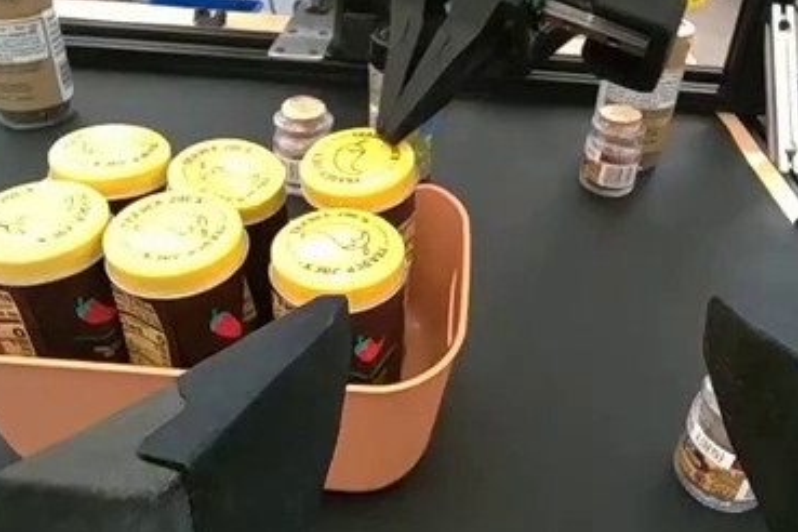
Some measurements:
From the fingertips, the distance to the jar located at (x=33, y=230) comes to 8.4 in.
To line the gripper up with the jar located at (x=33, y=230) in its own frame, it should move 6.4 in to the left and 1.3 in down.
